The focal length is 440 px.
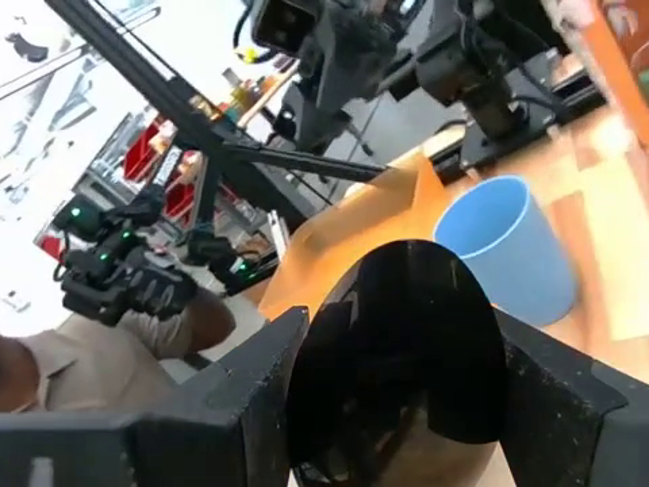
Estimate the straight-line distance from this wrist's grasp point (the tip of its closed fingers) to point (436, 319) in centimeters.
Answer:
2.9

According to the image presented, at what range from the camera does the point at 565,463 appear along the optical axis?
0.214 ft

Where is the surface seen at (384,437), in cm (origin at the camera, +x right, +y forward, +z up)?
(1.1, 7.8, -3.5)

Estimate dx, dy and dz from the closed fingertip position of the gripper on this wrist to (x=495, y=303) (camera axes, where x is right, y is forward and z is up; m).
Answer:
(0.109, 0.209, -0.025)

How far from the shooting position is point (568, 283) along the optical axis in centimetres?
30.5

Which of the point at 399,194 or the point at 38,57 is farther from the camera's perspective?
the point at 38,57

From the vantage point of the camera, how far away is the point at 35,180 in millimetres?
3587

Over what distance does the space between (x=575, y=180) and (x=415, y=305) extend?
420mm

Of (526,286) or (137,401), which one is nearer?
(526,286)

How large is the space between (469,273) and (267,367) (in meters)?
0.043

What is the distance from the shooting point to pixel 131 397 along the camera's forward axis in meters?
0.859

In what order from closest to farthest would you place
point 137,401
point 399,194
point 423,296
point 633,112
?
point 423,296 < point 633,112 < point 399,194 < point 137,401

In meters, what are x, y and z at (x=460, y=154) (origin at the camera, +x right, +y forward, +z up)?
(0.190, 0.599, 0.123)

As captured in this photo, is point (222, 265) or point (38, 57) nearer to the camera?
point (222, 265)

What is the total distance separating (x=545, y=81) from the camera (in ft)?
1.802

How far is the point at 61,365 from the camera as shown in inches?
32.94

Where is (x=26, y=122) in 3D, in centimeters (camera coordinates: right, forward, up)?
(-231.8, 356.6, 94.5)

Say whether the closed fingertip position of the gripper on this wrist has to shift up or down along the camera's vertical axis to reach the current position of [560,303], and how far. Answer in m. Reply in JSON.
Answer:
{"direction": "down", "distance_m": 0.025}

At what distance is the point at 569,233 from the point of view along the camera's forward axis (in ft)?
1.235

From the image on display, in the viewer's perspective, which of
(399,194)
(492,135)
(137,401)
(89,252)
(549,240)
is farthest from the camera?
(137,401)

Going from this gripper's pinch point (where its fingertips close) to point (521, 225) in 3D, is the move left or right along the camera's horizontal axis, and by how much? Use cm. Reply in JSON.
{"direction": "right", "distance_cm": 10.7}

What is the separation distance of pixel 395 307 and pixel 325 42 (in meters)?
0.322

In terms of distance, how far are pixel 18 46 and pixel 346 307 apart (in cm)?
439.1

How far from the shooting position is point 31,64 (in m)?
3.548

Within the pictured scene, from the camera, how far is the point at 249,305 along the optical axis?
940 millimetres

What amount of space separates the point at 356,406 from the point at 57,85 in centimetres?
436.3

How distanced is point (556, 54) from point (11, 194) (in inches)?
155.68
